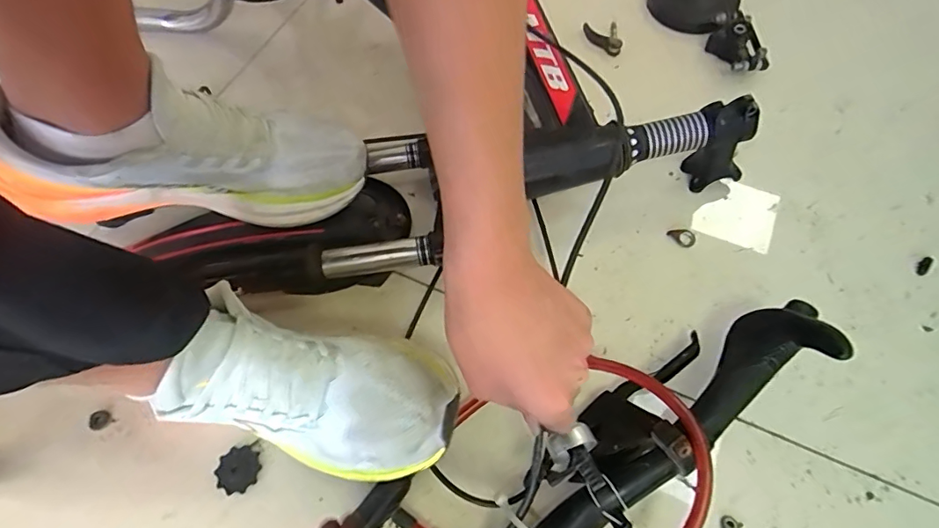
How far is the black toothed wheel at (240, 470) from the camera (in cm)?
39.2
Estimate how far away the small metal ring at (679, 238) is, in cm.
47.6
